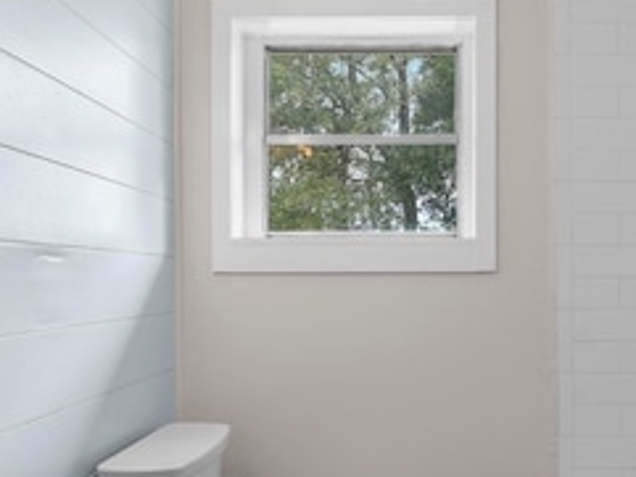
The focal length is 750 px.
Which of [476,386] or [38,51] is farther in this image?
[476,386]

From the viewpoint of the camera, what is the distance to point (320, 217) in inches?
100

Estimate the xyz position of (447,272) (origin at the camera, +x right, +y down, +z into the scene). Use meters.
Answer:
(0.42, 0.11, 2.35)

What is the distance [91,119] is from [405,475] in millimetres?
1391

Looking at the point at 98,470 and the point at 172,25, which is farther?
the point at 172,25

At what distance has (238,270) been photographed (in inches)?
94.8

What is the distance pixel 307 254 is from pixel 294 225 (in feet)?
0.65

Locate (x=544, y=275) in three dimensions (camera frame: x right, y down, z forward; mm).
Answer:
(738, 121, 2324)

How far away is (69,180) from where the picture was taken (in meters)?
1.72

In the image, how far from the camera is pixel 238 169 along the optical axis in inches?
98.4

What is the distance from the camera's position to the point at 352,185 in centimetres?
256

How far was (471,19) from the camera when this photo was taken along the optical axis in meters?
2.39

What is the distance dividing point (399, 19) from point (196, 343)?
1.22 metres

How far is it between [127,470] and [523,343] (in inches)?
49.0

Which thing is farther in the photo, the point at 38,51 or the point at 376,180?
the point at 376,180

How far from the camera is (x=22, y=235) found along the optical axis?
59.9 inches

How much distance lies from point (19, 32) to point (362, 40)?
4.23 ft

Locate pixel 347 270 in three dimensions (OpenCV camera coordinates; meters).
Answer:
(0.10, 0.11, 2.37)

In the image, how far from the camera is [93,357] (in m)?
1.83

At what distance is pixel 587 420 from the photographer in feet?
7.47

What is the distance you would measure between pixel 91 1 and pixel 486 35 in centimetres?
119
